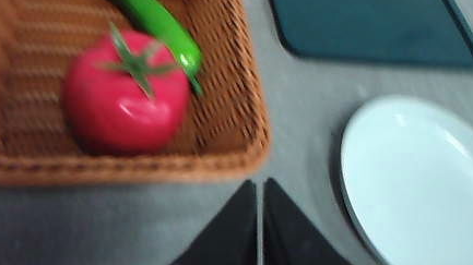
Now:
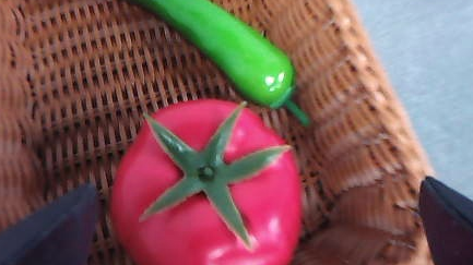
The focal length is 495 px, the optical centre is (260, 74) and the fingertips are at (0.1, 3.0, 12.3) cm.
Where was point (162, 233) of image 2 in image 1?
[99, 86]
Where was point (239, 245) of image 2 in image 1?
[145, 102]
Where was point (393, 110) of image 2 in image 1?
[257, 86]
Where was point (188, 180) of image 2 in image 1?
[124, 64]
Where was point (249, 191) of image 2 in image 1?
[158, 83]
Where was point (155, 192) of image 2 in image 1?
[102, 65]
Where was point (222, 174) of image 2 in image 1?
[145, 68]
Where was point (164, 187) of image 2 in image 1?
[108, 61]
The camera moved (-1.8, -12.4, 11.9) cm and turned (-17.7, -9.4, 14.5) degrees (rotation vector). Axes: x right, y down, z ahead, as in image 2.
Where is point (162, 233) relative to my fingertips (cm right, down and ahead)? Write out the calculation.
Match in image 1: (99, 86)
Lens distortion: small
With the camera's turn undone = (99, 86) rotated by (17.7, 9.4, -14.5) degrees = (170, -37)
Parallax in y = -37 - 233 = -270 px
Pixels from centre = -37 - 74 = -111 px
Depth = (focal length * move down - pixels from centre * move ahead) / parallax = (495 * (-12.4) - (-111) * 11.9) / (-270) = (-6138 - (-1320.9)) / (-270) = -4817.1 / (-270) = 17.8 cm
Right of the camera = (x - centre x) * depth / focal length = (162 - 260) * 17.8 / 495 = -3.5 cm
Down from the camera = (y - centre y) * depth / focal length = (233 - 74) * 17.8 / 495 = 5.7 cm
From the fingertips = (right, down, depth) - fingertips = (-3.5, 5.7, 17.8) - (0.1, 3.0, 12.3) = (-3.6, 2.7, 5.5) cm
If I closed now, would that point be between the fingertips? no
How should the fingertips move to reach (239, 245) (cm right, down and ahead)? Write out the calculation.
Match in image 1: (145, 102)
Lens distortion: small
With the camera's turn undone = (145, 102) rotated by (17.7, 9.4, -14.5) degrees = (217, -33)
Parallax in y = -33 - 245 = -278 px
Pixels from centre = -33 - 74 = -107 px
Depth = (focal length * move down - pixels from centre * move ahead) / parallax = (495 * (-12.4) - (-107) * 11.9) / (-278) = (-6138 - (-1273.3)) / (-278) = -4864.7 / (-278) = 17.5 cm
Right of the camera = (x - centre x) * depth / focal length = (239 - 260) * 17.5 / 495 = -0.7 cm
Down from the camera = (y - centre y) * depth / focal length = (245 - 74) * 17.5 / 495 = 6.0 cm
From the fingertips = (right, down, depth) - fingertips = (-0.7, 6.0, 17.5) - (0.1, 3.0, 12.3) = (-0.8, 3.0, 5.2) cm
If I closed now, would that point be between the fingertips? no
